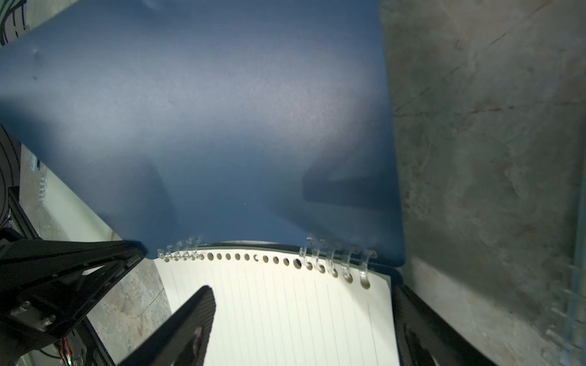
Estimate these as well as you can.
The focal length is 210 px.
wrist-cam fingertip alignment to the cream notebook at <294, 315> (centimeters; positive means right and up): -0.2, -5.4
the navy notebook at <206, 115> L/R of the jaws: left
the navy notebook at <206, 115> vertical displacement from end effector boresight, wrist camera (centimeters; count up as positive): 6.8
